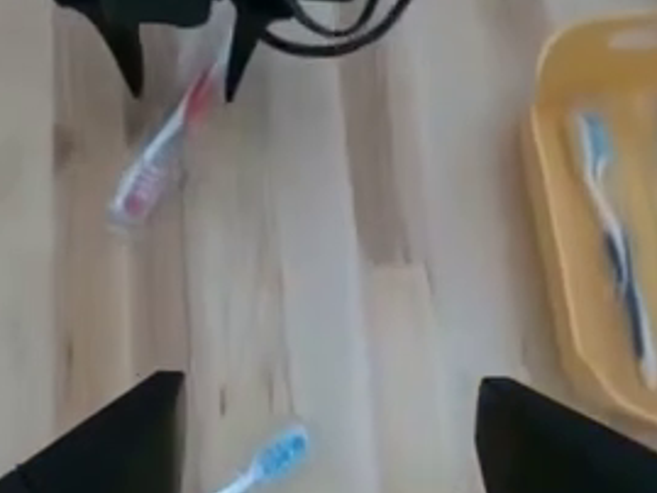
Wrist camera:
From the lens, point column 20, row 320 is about 17.1 inches away.
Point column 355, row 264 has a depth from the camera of 18.0 inches.
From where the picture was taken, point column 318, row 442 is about 16.9 inches away.
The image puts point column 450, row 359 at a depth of 17.5 inches.
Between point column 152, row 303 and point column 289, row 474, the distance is 4.8 inches.
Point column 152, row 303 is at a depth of 17.4 inches.
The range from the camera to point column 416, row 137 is 18.9 inches.
